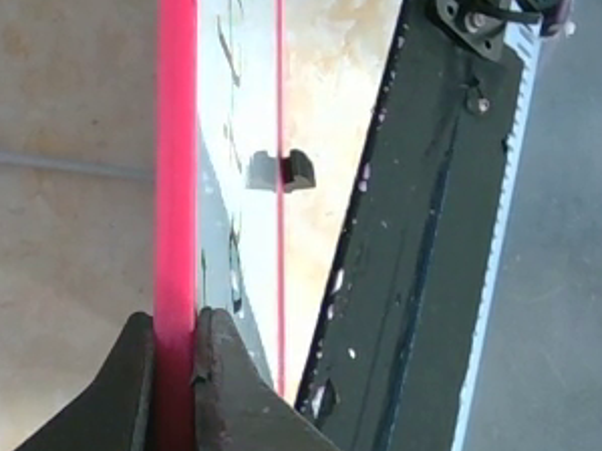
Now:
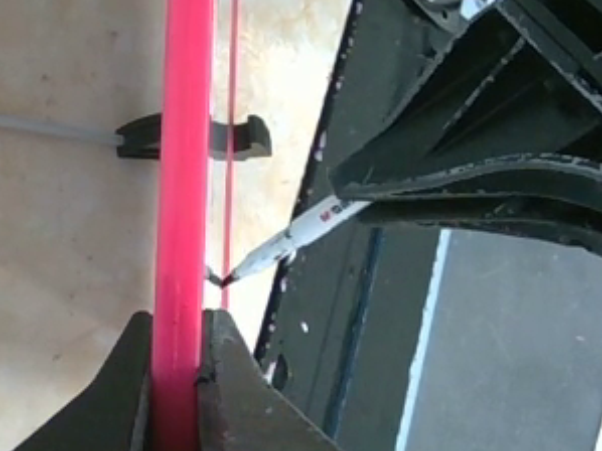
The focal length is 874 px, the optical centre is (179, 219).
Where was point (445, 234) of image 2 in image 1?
[494, 259]
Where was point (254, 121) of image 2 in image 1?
[297, 155]
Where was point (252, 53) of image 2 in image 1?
[296, 90]
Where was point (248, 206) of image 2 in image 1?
[295, 237]
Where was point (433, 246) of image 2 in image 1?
[482, 272]
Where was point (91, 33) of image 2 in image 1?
[138, 78]
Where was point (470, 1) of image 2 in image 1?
[513, 28]
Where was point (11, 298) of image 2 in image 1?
[66, 329]
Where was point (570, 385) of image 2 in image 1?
out of view
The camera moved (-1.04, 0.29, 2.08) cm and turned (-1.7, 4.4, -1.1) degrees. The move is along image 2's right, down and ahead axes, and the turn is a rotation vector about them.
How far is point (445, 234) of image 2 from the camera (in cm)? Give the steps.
In image 1: (494, 259)
Lens distortion: small
Without the rotation = (494, 259) rotated by (1.7, -4.4, 1.1) degrees = (419, 238)
Disparity in x = 419 - 445 = -26 px
Pixels from centre = 419 - 179 = 240 px
Depth = (focal length × move right - pixels from centre × move ahead) / disparity = (874 × (-1.04) - 240 × 2.08) / (-26) = (-908.96 - 499.2) / (-26) = -1408.16 / (-26) = 54.2 cm
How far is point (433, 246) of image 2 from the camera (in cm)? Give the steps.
In image 1: (482, 272)
Lens distortion: small
Without the rotation = (482, 272) rotated by (1.7, -4.4, 1.1) degrees = (407, 250)
Disparity in x = 407 - 433 = -26 px
Pixels from centre = 407 - 179 = 228 px
Depth = (focal length × move right - pixels from centre × move ahead) / disparity = (874 × (-1.04) - 228 × 2.08) / (-26) = (-908.96 - 474.24) / (-26) = -1383.2 / (-26) = 53.2 cm
